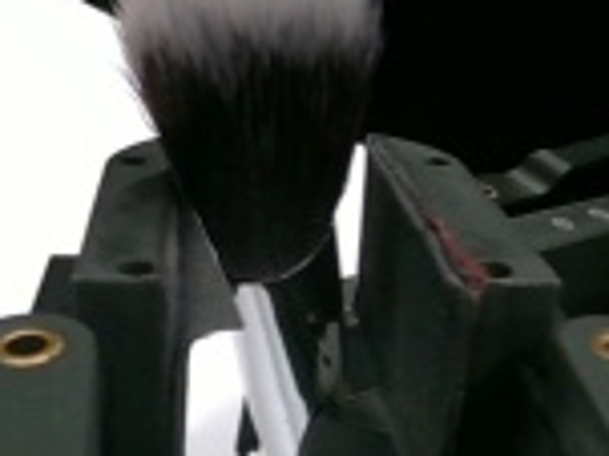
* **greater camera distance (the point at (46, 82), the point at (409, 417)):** point at (46, 82)
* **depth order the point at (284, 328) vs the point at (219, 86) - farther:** point at (284, 328)
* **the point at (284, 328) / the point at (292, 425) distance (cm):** 1.2
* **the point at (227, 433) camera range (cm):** 28.5
